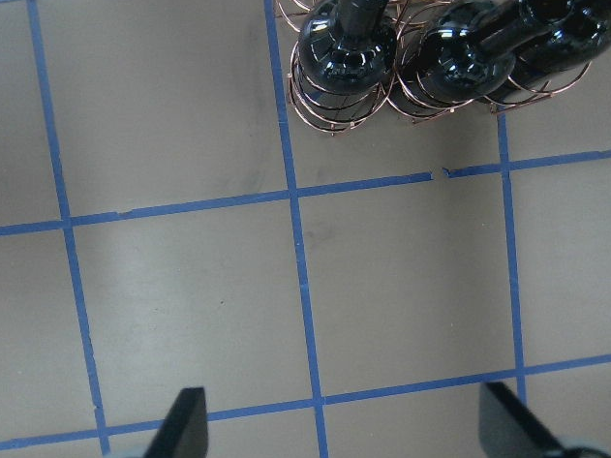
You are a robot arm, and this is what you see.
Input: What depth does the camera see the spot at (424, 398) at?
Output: 52.2 cm
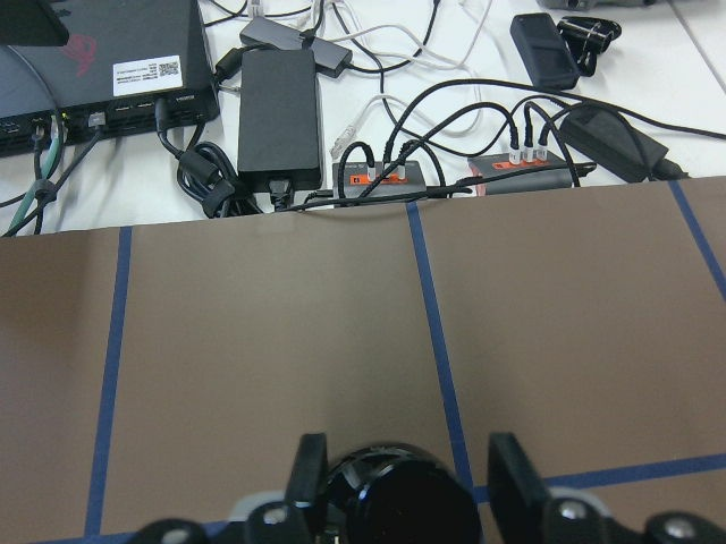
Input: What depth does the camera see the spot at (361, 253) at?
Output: 43.4 cm
